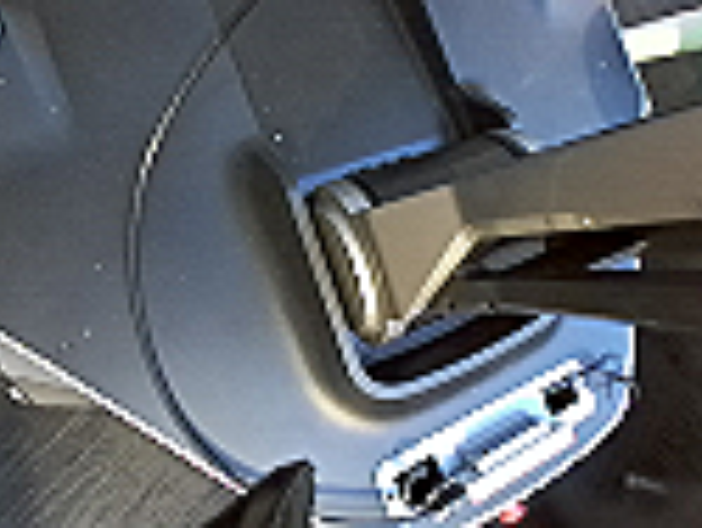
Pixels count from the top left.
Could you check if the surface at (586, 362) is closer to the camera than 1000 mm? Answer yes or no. Yes.
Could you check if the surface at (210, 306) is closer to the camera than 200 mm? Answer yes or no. No.
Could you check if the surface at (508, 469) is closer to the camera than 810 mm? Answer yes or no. Yes.
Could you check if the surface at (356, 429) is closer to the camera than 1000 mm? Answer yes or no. Yes.
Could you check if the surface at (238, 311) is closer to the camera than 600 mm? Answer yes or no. Yes.
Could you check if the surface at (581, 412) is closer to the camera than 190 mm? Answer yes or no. No.
